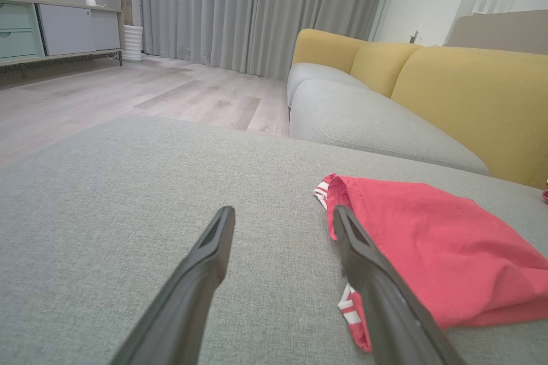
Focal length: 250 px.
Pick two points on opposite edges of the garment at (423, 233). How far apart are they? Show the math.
Actual span ~ 19.8 cm
Endpoints: (354, 177), (528, 320)
Apparent span = sqrt((528 - 354)**2 + (320 - 177)**2) = 225 px
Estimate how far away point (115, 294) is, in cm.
17.2
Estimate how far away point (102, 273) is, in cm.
18.1
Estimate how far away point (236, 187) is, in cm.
29.1
